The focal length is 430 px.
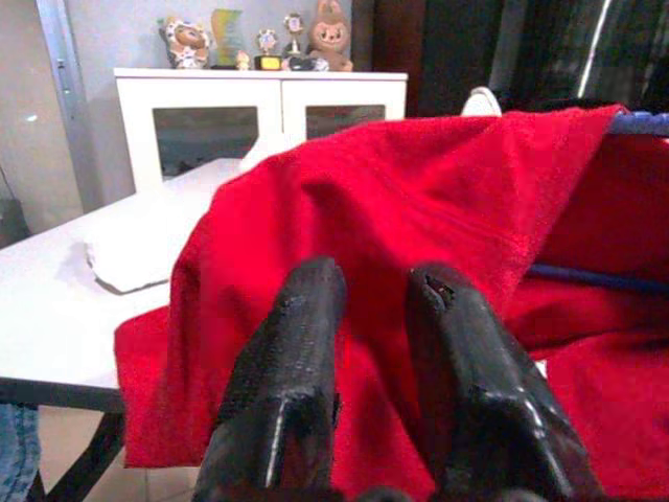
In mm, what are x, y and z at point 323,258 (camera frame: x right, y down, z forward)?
(-3, 2, 103)

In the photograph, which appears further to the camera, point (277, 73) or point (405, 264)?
point (277, 73)

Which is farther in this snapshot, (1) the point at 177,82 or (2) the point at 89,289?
(1) the point at 177,82

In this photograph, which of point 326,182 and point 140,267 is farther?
point 140,267

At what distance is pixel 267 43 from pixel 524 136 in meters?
1.33

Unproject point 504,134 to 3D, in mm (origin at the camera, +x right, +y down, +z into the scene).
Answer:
(48, -33, 122)

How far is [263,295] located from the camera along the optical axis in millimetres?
112

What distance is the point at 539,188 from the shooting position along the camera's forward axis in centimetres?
12.1

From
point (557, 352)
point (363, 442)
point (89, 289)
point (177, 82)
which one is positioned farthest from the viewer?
point (177, 82)

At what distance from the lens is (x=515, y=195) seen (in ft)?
0.39

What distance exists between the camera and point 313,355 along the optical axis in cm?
6.3

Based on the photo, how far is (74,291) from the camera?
0.32 m

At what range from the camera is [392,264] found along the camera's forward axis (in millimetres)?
114

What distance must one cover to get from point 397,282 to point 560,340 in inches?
3.02

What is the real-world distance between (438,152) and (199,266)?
0.08 meters

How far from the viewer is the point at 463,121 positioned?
12.5cm

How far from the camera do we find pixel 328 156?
121 mm

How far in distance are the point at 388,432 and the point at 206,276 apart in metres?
0.06

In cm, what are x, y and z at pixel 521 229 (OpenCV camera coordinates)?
(5.1, -0.5, 11.6)

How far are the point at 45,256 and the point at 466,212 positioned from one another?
0.40 meters

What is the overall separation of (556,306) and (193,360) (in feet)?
0.40

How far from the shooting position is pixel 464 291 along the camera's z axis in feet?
0.25

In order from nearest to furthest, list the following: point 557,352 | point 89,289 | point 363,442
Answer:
point 363,442, point 557,352, point 89,289
